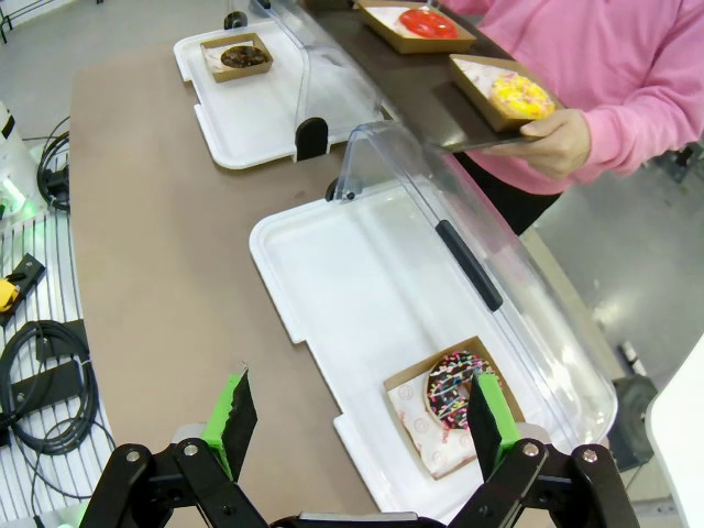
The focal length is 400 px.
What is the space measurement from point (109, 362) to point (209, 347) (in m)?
0.137

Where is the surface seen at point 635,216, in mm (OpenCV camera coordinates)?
(1876, -373, 2146)

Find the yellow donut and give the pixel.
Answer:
(520,97)

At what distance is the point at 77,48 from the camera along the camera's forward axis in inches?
80.66

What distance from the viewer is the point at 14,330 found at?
0.540 m

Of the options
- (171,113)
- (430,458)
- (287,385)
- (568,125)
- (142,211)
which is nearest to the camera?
(568,125)

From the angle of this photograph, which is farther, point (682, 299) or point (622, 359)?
point (682, 299)

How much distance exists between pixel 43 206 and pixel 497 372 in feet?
2.978

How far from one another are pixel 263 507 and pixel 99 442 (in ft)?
1.042

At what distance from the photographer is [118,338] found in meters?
0.444

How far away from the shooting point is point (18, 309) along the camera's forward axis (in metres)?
0.560

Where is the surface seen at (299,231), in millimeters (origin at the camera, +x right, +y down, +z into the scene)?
(-73, -57, 548)

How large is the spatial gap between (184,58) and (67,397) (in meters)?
0.695

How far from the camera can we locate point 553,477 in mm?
82

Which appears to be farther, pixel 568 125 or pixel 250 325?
pixel 250 325

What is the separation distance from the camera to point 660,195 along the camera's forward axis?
7.696 ft

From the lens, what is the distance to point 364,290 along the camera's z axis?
0.524 metres

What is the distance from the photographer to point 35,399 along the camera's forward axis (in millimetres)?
484
